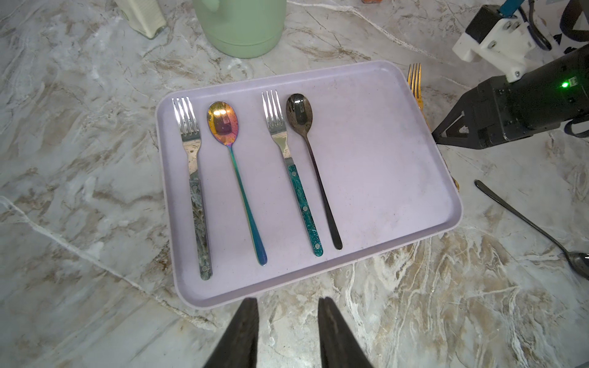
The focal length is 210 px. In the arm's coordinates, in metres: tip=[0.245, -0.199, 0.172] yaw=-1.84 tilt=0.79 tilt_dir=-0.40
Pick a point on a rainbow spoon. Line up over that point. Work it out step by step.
Rainbow spoon: pixel (221, 116)
Going straight down, the gripper lands at: (274, 277)
Gap right in the picture ~ -0.074 m
Gap up in the picture ~ 0.185 m
Picture right, in the arm's axes = (cos(yaw), sin(yaw)) = (cos(-1.84), sin(-1.84)) = (-0.266, -0.964)
Picture up, in the arm's axes = (-sin(yaw), cos(yaw)) = (0.964, -0.266)
Move = gap right * picture right + gap up * picture up = -0.074 * (-0.266, -0.964) + 0.185 * (0.964, -0.266) = (0.198, 0.022) m
Target = tip + move = (0.245, -0.199) + (0.198, 0.022) = (0.443, -0.177) m
Length of the move = sqrt(0.198**2 + 0.022**2) = 0.199 m
Lined up before the move (within 0.02 m)? 0.199 >= 0.02, so no
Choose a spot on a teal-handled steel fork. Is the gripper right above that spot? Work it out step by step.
Teal-handled steel fork: pixel (273, 110)
Going straight down, the gripper lands at: (274, 277)
Gap right in the picture ~ -0.007 m
Gap up in the picture ~ 0.215 m
Picture right, in the arm's axes = (cos(yaw), sin(yaw)) = (cos(-1.84), sin(-1.84)) = (-0.266, -0.964)
Picture up, in the arm's axes = (-sin(yaw), cos(yaw)) = (0.964, -0.266)
Move = gap right * picture right + gap up * picture up = -0.007 * (-0.266, -0.964) + 0.215 * (0.964, -0.266) = (0.209, -0.050) m
Target = tip + move = (0.245, -0.199) + (0.209, -0.050) = (0.454, -0.249) m
Length of the move = sqrt(0.209**2 + (-0.050)**2) = 0.215 m
Lined up (within 0.02 m)? 0.215 >= 0.02, so no
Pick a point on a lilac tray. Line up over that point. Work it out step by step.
Lilac tray: pixel (395, 203)
Going straight down, the gripper lands at: (274, 277)
Gap right in the picture ~ 0.167 m
Gap up in the picture ~ 0.087 m
Picture right, in the arm's axes = (cos(yaw), sin(yaw)) = (cos(-1.84), sin(-1.84)) = (-0.266, -0.964)
Picture up, in the arm's axes = (-sin(yaw), cos(yaw)) = (0.964, -0.266)
Move = gap right * picture right + gap up * picture up = 0.167 * (-0.266, -0.964) + 0.087 * (0.964, -0.266) = (0.039, -0.184) m
Target = tip + move = (0.245, -0.199) + (0.039, -0.184) = (0.284, -0.383) m
Length of the move = sqrt(0.039**2 + (-0.184)**2) = 0.188 m
Lined up before the move (within 0.02 m)? 0.188 >= 0.02, so no
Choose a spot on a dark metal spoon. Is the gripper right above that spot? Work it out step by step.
Dark metal spoon: pixel (299, 113)
Going straight down, the gripper lands at: (274, 277)
Gap right in the picture ~ 0.029 m
Gap up in the picture ~ 0.202 m
Picture right, in the arm's axes = (cos(yaw), sin(yaw)) = (cos(-1.84), sin(-1.84)) = (-0.266, -0.964)
Picture up, in the arm's axes = (-sin(yaw), cos(yaw)) = (0.964, -0.266)
Move = gap right * picture right + gap up * picture up = 0.029 * (-0.266, -0.964) + 0.202 * (0.964, -0.266) = (0.187, -0.082) m
Target = tip + move = (0.245, -0.199) + (0.187, -0.082) = (0.432, -0.281) m
Length of the move = sqrt(0.187**2 + (-0.082)**2) = 0.204 m
Lined up (within 0.02 m)? 0.204 >= 0.02, so no
